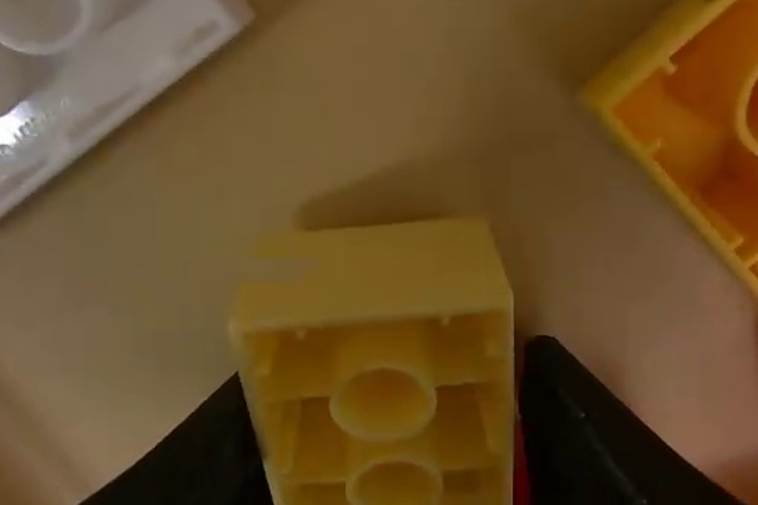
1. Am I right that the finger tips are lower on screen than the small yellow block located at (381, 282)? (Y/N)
Y.
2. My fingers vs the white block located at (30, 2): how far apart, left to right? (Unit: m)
It's 0.043 m left.
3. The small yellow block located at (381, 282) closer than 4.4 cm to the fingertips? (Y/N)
Y
